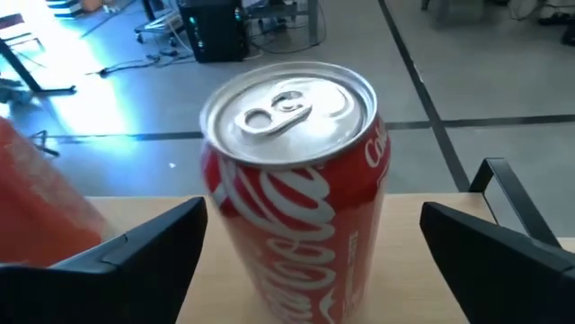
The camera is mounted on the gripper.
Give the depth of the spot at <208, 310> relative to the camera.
It's about 17 cm away.
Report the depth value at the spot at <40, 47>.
It's roughly 343 cm from the lens.
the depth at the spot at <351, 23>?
The spot at <351, 23> sits about 318 cm away.
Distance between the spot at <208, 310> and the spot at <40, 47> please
About 462 cm, straight-line.
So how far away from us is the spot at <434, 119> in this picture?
About 190 cm from the camera.
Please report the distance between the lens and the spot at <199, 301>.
Approximately 17 cm.
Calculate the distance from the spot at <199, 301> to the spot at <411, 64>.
Straight line: 268 cm.
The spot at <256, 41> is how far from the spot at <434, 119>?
Estimated: 200 cm.
